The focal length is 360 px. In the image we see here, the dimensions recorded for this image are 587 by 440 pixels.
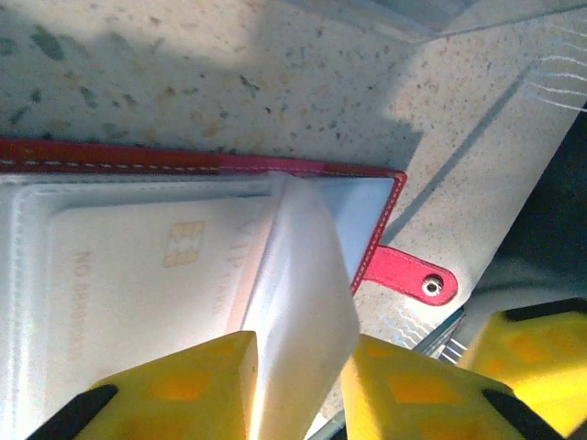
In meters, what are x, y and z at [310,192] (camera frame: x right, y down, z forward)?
(0.005, -0.008, 0.104)

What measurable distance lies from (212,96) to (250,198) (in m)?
0.03

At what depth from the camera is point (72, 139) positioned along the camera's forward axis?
6.3 cm

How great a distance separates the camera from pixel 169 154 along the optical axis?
77 mm

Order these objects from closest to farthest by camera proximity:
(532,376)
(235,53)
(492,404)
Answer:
1. (492,404)
2. (235,53)
3. (532,376)

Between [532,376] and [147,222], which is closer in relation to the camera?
[147,222]

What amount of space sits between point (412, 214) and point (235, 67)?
0.496ft

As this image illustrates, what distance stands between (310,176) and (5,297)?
0.08m

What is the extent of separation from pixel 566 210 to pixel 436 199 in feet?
1.42

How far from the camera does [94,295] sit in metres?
0.07

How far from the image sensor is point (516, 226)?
562mm

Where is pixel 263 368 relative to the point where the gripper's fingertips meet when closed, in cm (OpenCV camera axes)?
(-1.0, 1.0, 1.2)

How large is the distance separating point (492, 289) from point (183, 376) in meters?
0.64

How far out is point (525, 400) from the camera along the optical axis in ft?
0.34

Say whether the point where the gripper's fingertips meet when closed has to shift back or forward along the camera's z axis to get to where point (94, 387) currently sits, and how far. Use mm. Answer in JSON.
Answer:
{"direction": "back", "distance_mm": 30}

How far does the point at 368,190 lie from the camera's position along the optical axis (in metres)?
0.14

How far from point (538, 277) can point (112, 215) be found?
25.30 inches

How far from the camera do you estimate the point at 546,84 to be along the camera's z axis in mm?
274

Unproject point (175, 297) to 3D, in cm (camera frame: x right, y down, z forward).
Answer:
(-3.1, 2.0, 9.2)

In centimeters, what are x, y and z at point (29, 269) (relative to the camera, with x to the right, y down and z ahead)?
(-4.7, 0.9, 6.3)

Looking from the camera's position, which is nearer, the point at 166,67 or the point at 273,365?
the point at 166,67

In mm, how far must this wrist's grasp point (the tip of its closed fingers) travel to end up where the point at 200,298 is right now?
31

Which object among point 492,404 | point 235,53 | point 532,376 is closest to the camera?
point 492,404

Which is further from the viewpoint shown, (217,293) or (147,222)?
(217,293)

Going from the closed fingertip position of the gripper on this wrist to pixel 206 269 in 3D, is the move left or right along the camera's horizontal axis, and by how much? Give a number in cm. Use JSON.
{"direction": "left", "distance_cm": 2.5}

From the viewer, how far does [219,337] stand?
0.275 ft

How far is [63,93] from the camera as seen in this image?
0.06 metres
